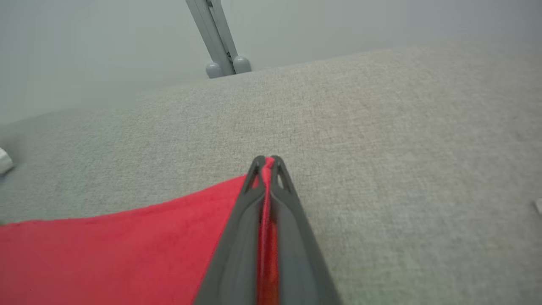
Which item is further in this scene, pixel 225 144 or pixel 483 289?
pixel 225 144

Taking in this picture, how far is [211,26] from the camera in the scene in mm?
444

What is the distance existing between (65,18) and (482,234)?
2.336 feet

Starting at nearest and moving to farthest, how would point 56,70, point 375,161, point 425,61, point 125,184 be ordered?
point 375,161, point 125,184, point 425,61, point 56,70

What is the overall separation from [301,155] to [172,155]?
9.5cm

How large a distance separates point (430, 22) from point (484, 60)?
0.34m

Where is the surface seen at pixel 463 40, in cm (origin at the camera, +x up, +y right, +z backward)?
(10.8, 19.0, -19.3)

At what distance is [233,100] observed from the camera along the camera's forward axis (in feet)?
0.62

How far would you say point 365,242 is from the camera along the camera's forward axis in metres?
0.10

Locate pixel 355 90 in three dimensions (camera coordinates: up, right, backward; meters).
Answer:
(0.049, 0.070, -0.167)

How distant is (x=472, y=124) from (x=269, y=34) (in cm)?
42.3

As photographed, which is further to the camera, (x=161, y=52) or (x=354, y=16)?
(x=161, y=52)

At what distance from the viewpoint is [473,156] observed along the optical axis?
111mm

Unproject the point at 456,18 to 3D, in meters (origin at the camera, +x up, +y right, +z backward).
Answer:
(0.266, 0.377, -0.397)

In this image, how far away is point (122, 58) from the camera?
49.5 cm

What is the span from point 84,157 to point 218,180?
5.37 inches

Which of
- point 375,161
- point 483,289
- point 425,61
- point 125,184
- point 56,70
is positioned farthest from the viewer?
point 56,70

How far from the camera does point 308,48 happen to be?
1.547 feet

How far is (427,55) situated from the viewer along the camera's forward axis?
18.5 cm

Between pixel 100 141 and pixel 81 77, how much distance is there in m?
0.53

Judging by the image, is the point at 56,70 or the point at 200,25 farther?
the point at 56,70

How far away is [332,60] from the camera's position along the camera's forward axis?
0.695ft

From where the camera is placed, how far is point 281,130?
150mm
